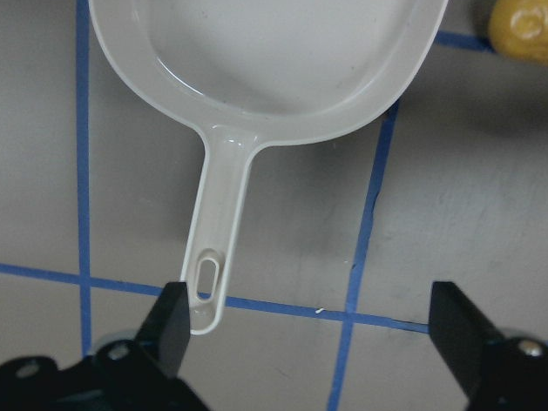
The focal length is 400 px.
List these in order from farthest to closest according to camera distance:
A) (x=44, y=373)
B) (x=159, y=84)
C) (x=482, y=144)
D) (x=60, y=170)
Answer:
(x=60, y=170) → (x=482, y=144) → (x=159, y=84) → (x=44, y=373)

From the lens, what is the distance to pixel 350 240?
1.110 feet

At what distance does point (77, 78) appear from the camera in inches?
12.70

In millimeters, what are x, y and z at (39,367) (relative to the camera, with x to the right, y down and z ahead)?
(-54, 38, 93)

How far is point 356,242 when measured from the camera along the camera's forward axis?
33.8 centimetres

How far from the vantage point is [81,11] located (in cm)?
31.3

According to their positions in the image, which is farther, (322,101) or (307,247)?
(307,247)

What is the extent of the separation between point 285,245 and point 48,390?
261 millimetres

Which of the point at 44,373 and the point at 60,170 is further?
the point at 60,170

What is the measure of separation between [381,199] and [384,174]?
0.069ft

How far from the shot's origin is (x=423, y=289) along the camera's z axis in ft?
1.13

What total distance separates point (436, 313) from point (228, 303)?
0.794 ft

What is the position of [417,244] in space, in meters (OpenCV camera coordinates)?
(0.120, 0.032, 0.336)

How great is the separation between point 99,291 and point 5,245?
9.1 cm

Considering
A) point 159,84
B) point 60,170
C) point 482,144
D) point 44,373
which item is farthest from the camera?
point 60,170

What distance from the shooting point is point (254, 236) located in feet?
1.12

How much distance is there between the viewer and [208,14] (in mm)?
292

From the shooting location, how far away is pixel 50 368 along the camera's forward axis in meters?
0.09

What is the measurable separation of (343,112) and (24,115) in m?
0.26

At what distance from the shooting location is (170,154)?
0.33m

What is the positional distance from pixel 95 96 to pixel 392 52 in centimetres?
23.3

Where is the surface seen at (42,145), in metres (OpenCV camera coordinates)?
(-0.192, -0.050, 0.335)

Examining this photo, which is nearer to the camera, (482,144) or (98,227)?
(482,144)
